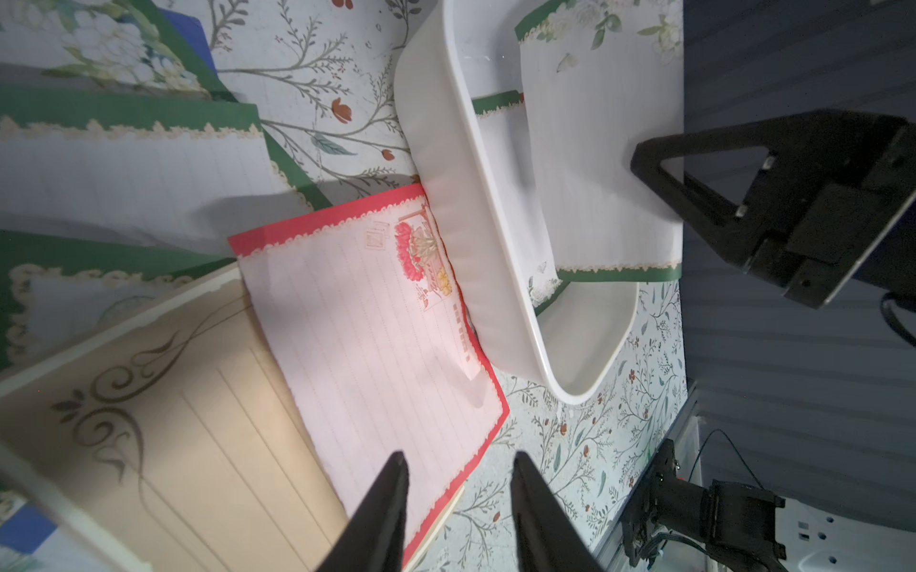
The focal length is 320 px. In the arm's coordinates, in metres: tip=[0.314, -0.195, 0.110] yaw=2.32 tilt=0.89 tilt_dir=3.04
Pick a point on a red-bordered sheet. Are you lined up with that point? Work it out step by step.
Red-bordered sheet: at (383, 362)
Going straight down, the gripper lands at: (347, 409)
Error right in the picture ≈ 0.019 m
Error up in the picture ≈ 0.019 m
Picture right, in the arm's axes = (cos(yaw), sin(yaw)) = (cos(2.32), sin(2.32)) = (-0.681, 0.732)
Picture up, in the arm's axes = (-sin(yaw), cos(yaw)) = (-0.732, -0.681)
Move = error right * picture right + error up * picture up = 0.019 * (-0.681, 0.732) + 0.019 * (-0.732, -0.681) = (-0.027, 0.001) m
Target = tip + move = (0.314, -0.195) + (-0.027, 0.001) = (0.287, -0.194) m
Distance to move = sqrt((-0.027)^2 + 0.001^2) = 0.027 m
Lined up (within 0.02 m)? 0.027 >= 0.02, so no
